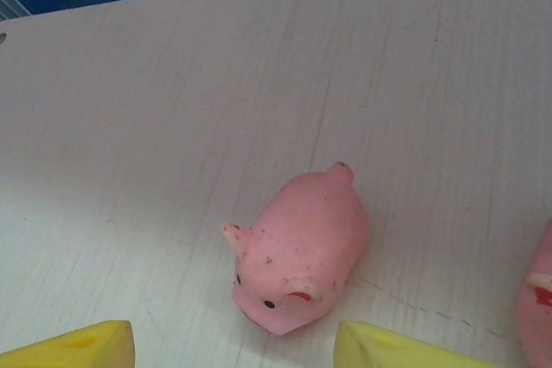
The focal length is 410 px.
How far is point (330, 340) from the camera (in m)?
0.116
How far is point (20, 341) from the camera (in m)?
0.161
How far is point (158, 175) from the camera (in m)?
0.170
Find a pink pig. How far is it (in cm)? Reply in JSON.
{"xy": [306, 240], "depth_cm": 10.5}
